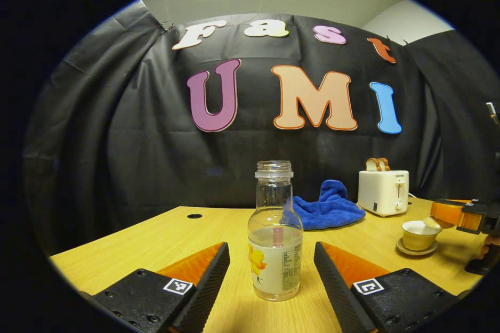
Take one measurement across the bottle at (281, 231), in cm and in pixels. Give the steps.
True size ≈ 5.3 cm
Edge pixels: (248, 231), (303, 231)
Apparent size = 303 - 248 = 55 px
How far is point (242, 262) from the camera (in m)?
0.256
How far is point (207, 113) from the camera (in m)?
0.591
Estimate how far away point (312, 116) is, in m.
0.592
